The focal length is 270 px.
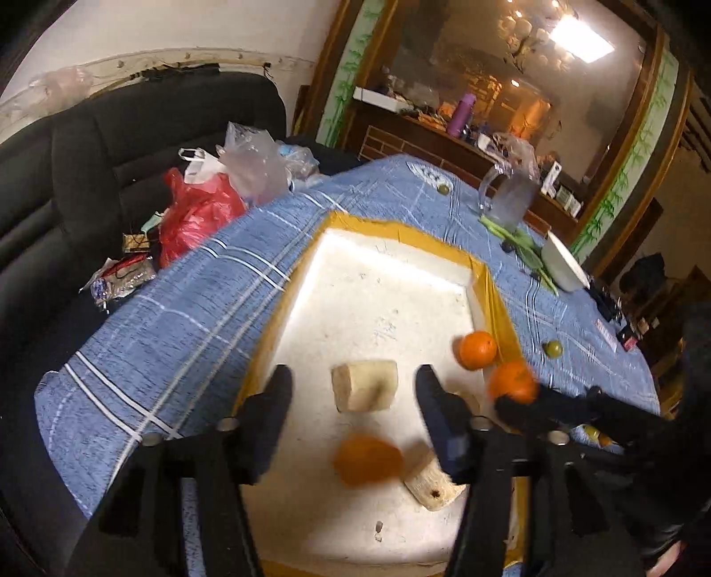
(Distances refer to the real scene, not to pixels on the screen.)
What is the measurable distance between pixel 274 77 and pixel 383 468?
1611 mm

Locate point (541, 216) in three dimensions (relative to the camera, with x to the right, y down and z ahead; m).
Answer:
(0.843, -0.371, 0.978)

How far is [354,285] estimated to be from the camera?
9.78 inches

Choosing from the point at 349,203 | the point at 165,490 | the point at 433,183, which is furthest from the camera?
the point at 433,183

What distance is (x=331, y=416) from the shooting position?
159 mm

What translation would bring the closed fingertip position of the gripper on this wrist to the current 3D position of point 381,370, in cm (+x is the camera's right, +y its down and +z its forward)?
(1.7, 0.8, 3.0)

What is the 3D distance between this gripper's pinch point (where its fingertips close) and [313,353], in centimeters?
6.2

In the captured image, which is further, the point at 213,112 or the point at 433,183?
the point at 213,112

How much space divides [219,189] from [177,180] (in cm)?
10.8

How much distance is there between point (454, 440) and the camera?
0.068m

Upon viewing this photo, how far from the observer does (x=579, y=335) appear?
34.4 centimetres

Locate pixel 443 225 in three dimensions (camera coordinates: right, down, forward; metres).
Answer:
(0.141, -0.117, 0.405)

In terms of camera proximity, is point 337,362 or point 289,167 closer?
point 337,362

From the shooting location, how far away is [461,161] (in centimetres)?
100.1

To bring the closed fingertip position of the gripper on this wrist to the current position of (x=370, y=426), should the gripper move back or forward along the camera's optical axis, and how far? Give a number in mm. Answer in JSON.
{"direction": "forward", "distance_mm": 32}

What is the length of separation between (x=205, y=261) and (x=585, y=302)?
0.705 meters

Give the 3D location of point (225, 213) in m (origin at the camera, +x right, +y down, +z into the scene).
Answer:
(-0.272, -0.181, 0.511)

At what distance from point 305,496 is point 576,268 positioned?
649mm

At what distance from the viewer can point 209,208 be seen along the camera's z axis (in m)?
0.509

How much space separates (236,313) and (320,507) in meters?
0.136

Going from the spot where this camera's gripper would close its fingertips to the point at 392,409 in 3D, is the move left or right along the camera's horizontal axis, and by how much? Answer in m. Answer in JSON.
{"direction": "right", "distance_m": 0.027}

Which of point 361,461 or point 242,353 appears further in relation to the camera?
point 242,353

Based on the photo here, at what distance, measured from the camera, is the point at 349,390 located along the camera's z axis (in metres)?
0.150

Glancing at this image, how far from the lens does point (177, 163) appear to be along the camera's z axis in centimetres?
63.0

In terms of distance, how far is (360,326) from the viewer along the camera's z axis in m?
0.219

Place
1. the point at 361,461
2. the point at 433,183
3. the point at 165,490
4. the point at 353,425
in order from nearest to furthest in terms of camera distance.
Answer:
1. the point at 165,490
2. the point at 361,461
3. the point at 353,425
4. the point at 433,183

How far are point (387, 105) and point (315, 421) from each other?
1.228 meters
